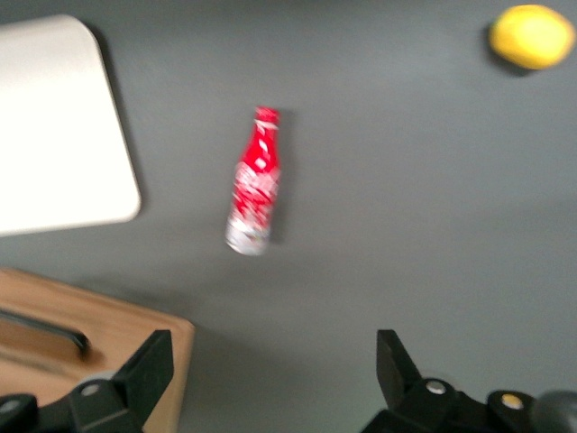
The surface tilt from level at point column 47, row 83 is 1 degree.
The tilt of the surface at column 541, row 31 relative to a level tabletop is 2 degrees.
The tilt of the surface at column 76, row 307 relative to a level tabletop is 90 degrees.
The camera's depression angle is 73 degrees.
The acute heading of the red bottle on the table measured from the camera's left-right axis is 78 degrees.
